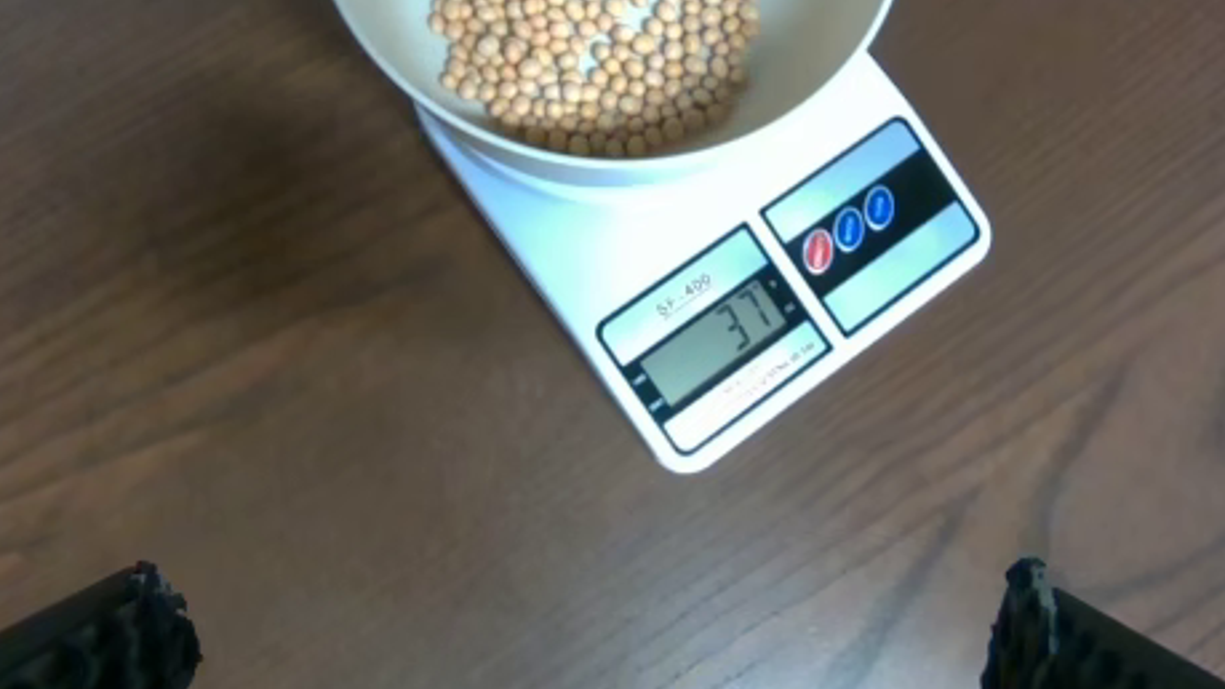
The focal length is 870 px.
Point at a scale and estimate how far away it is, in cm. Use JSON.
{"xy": [724, 279], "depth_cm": 30.6}
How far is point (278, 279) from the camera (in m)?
0.316
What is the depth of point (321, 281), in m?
0.316
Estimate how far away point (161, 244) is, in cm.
31.6
